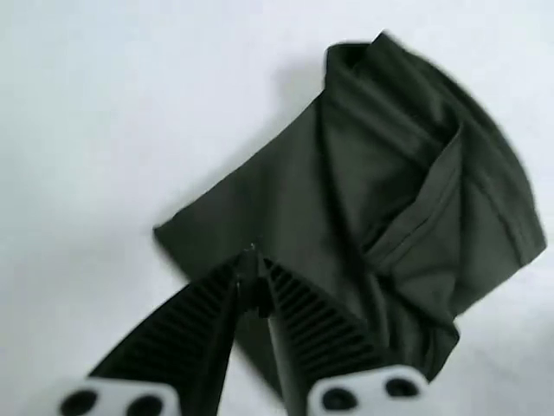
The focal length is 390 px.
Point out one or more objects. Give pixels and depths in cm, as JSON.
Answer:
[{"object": "shirt", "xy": [380, 191], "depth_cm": 23.3}]

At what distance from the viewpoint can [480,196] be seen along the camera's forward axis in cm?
22.7

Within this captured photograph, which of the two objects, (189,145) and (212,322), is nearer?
(212,322)

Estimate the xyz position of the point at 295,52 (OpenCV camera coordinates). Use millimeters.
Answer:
(11, -96, 241)

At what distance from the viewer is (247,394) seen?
237 millimetres

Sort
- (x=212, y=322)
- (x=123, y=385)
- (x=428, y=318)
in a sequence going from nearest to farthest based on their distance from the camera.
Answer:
(x=123, y=385)
(x=212, y=322)
(x=428, y=318)

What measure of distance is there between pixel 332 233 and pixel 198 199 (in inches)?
3.36

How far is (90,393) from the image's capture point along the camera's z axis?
74mm

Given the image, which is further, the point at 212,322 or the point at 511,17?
the point at 511,17

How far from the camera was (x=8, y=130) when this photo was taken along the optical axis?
0.252 metres

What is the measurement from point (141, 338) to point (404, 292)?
172mm

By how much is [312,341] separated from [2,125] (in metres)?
0.260

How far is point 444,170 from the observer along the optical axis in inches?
8.83

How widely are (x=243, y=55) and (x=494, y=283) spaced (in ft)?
0.670

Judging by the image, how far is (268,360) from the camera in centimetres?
23.2

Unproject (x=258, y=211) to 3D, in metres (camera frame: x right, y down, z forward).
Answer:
(-0.011, 0.002, 0.239)

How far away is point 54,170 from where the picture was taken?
250mm

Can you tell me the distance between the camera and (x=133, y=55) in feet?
0.814
